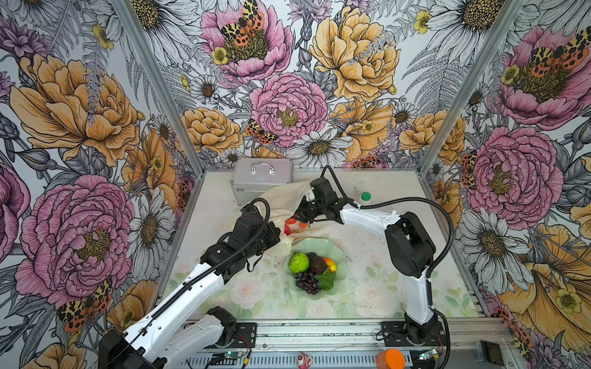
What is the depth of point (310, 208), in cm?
82.2
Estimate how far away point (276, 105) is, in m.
1.01
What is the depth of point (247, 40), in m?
0.83
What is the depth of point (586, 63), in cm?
56.1
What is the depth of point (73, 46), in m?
0.58
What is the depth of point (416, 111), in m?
1.04
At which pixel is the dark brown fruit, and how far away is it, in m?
(319, 265), 0.810 m
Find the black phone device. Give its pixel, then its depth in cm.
(492, 352), 70.2 cm
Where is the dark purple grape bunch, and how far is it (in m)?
(305, 280), 0.795 m
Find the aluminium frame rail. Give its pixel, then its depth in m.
(468, 343), 0.741 m
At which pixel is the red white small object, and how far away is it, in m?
(304, 361), 0.670 m
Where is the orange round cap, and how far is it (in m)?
(392, 358), 0.627 m
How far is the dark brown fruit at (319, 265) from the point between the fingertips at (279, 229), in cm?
18.9
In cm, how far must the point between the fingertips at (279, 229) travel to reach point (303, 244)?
16.7
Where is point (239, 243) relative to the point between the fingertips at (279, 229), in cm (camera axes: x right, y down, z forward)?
-7.5, -0.2, -21.3
